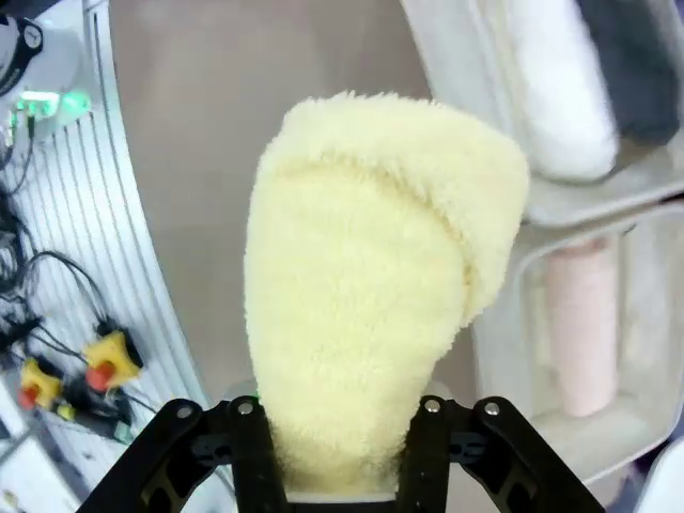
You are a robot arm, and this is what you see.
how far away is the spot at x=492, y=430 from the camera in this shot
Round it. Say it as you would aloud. nine centimetres
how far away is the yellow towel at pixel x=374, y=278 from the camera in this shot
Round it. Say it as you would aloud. eight centimetres
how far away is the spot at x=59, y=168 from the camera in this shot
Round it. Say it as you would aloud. fifty centimetres
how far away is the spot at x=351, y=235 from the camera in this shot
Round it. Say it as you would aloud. eight centimetres
